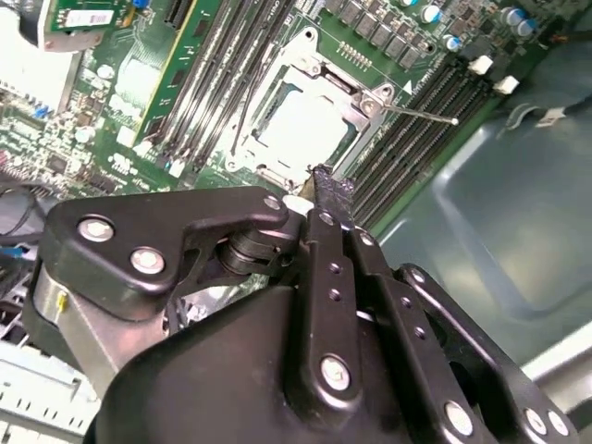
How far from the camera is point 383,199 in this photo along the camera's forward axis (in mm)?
257

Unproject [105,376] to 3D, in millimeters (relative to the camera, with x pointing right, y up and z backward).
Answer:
(-32, -27, -63)

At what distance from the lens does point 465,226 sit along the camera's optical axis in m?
0.20

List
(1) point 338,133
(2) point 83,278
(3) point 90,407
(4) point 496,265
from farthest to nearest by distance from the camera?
(3) point 90,407 > (1) point 338,133 > (4) point 496,265 > (2) point 83,278

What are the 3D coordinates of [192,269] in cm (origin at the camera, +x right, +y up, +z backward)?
(-2.7, -1.3, -9.6)

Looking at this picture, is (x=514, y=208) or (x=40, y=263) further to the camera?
(x=514, y=208)

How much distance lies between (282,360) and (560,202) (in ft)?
0.50

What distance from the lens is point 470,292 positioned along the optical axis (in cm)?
17.5

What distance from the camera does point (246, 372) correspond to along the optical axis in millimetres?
63

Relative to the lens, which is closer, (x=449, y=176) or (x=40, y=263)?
(x=40, y=263)

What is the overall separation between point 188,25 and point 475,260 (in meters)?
0.18

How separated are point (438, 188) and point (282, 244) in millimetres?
167

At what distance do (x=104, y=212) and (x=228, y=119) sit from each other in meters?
0.17

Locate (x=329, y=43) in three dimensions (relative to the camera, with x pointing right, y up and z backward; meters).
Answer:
(0.020, 0.100, -0.207)

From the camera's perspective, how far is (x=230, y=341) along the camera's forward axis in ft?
0.22

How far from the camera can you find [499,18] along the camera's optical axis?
198 mm

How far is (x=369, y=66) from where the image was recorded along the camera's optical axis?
8.39 inches

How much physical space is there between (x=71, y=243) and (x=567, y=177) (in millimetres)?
189

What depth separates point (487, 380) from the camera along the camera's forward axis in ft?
0.30

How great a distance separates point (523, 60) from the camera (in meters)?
0.21

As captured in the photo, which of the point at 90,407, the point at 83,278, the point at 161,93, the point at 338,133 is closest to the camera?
the point at 83,278

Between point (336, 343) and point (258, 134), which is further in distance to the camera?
point (258, 134)

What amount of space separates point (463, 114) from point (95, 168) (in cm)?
24.5
